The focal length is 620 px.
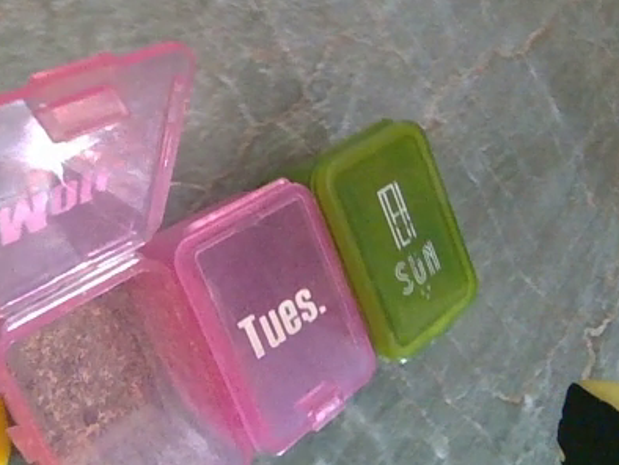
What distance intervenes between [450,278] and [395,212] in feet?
0.07

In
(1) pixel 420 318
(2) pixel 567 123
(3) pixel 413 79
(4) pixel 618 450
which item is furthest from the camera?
(2) pixel 567 123

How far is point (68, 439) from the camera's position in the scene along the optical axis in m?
0.08

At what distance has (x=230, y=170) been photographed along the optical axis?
0.12 metres

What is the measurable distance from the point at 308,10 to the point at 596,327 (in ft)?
0.44

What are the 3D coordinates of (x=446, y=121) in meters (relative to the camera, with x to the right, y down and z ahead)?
(0.035, -0.029, 0.161)

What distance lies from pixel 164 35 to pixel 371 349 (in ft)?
0.23

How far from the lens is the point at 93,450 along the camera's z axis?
0.284 feet

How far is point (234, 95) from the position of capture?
0.12 metres

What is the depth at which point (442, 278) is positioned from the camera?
4.90 inches

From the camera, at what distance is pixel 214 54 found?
121 mm

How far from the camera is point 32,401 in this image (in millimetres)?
82

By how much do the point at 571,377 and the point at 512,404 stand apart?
1.09 inches

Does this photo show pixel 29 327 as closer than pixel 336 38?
Yes

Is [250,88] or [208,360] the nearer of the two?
[208,360]

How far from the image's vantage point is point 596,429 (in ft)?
0.27

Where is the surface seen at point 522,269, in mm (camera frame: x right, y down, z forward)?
(59, 10, 177)

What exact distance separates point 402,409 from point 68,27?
11.0cm

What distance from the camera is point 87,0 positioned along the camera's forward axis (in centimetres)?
10.6

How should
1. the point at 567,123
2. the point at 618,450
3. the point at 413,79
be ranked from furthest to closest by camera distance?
the point at 567,123, the point at 413,79, the point at 618,450

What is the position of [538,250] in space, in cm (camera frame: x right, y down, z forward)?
(6.5, 0.5, 18.2)

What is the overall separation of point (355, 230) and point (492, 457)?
90 millimetres

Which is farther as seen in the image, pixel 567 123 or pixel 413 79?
pixel 567 123
